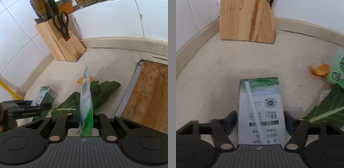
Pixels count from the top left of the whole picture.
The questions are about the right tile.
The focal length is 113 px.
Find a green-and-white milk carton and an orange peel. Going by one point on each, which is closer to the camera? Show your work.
Green-and-white milk carton: pixel (261, 111), depth: about 12.3 cm
Orange peel: pixel (320, 70), depth: about 19.9 cm
Compare the depths: 12.3 < 19.9
Closer to the camera: green-and-white milk carton
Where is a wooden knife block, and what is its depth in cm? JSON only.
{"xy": [246, 13], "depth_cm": 21.6}
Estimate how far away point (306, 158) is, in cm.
4.6
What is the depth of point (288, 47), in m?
0.27
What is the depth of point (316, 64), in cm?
22.9
